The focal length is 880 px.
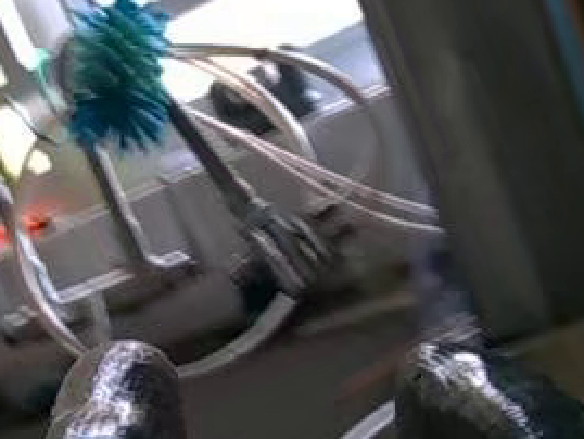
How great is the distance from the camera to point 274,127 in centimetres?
65.7

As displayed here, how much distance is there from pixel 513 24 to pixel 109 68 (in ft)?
0.779

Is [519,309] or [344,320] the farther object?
[344,320]

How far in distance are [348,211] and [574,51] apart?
25.2cm

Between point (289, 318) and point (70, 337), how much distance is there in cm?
19.9

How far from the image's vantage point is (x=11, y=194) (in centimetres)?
74.2

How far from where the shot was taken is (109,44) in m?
0.507

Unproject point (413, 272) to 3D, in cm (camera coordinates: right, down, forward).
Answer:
(7.4, 3.5, 55.8)

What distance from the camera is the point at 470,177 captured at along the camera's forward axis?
1.293 ft

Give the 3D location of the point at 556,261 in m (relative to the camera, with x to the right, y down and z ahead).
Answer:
(0.109, 0.019, 0.377)

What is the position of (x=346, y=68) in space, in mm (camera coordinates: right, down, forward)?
(38, -112, 680)

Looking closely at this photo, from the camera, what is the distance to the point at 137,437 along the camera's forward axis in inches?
2.90

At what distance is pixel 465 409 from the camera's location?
82 mm

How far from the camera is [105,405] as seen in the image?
78mm

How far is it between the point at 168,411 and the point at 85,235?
2.269 feet

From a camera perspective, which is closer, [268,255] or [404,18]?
[404,18]

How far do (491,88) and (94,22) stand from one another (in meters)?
0.243

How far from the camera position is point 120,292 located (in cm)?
67.5

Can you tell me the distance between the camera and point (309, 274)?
20.09 inches

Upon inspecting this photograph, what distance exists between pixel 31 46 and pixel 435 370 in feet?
2.374
